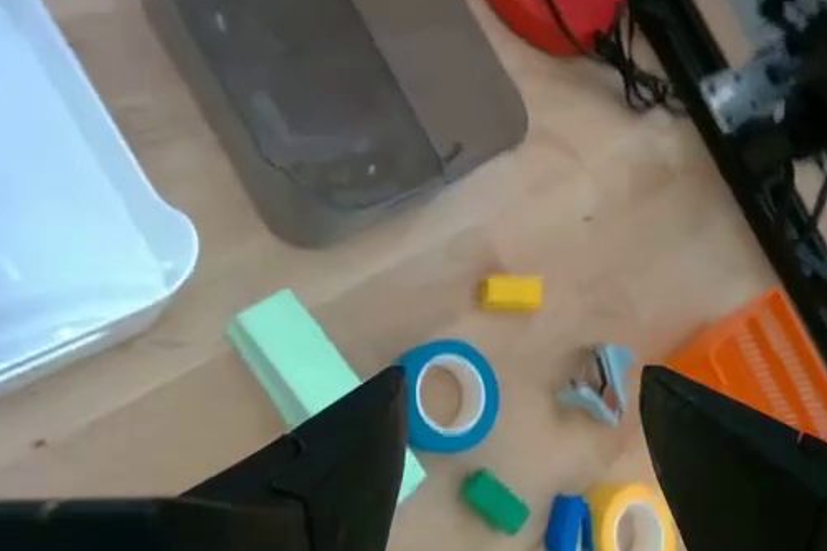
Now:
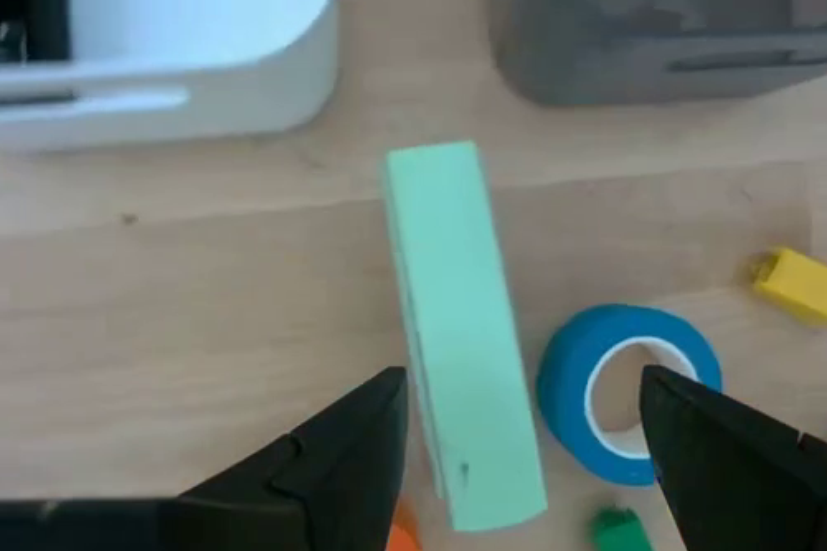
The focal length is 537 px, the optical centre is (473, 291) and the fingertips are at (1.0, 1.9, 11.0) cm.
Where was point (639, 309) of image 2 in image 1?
[427, 344]
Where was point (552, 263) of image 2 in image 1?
[365, 339]
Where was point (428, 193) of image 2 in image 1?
[275, 329]
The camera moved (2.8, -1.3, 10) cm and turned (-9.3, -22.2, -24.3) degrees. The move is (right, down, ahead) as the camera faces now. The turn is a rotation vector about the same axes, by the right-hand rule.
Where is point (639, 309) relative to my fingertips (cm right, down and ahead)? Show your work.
In image 1: (427, 344)
Lens distortion: small
With the camera's turn undone = (427, 344) rotated by (9.3, 22.2, 24.3) degrees = (634, 279)
Parallax in y = 279 - 309 = -30 px
Pixels from centre = 279 - 291 = -12 px
Depth = (focal length × move down - pixels from centre × move ahead) / parallax = (537 × (-1.3) - (-12) × 10) / (-30) = (-698.1 - (-120)) / (-30) = -578.1 / (-30) = 19.3 cm
Right of the camera = (x - centre x) × depth / focal length = (639 - 473) × 19.3 / 537 = 6.0 cm
Down from the camera = (y - centre y) × depth / focal length = (309 - 291) × 19.3 / 537 = 0.6 cm
Offset = (right, down, depth) - fingertips = (6.0, 0.6, 19.3) - (1.0, 1.9, 11.0) = (5.0, -1.3, 8.3) cm
Would the fingertips close on that exact spot? no
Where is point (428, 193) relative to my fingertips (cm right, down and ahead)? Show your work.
In image 1: (275, 329)
Lens distortion: small
With the camera's turn undone = (275, 329) rotated by (9.3, 22.2, 24.3) degrees = (505, 205)
Parallax in x = 505 - 428 = 77 px
Pixels from centre = 505 - 473 = 32 px
Depth = (focal length × move right - pixels from centre × move ahead) / parallax = (537 × 2.8 - 32 × 10) / 77 = (1503.6 - 320) / 77 = 1183.6 / 77 = 15.4 cm
Right of the camera = (x - centre x) × depth / focal length = (428 - 473) × 15.4 / 537 = -1.3 cm
Down from the camera = (y - centre y) × depth / focal length = (193 - 291) × 15.4 / 537 = -2.8 cm
Offset = (right, down, depth) - fingertips = (-1.3, -2.8, 15.4) - (1.0, 1.9, 11.0) = (-2.3, -4.7, 4.4) cm
Would the fingertips close on that exact spot? no
